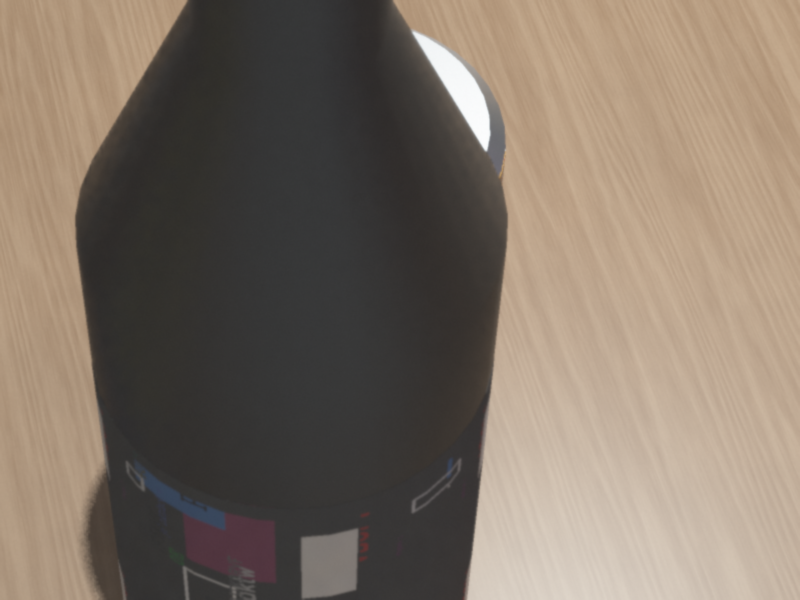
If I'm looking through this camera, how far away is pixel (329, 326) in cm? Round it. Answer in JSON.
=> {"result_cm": 36}
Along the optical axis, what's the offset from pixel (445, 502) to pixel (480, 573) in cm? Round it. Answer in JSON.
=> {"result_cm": 14}
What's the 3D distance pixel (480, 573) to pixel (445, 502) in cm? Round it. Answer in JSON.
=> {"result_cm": 14}
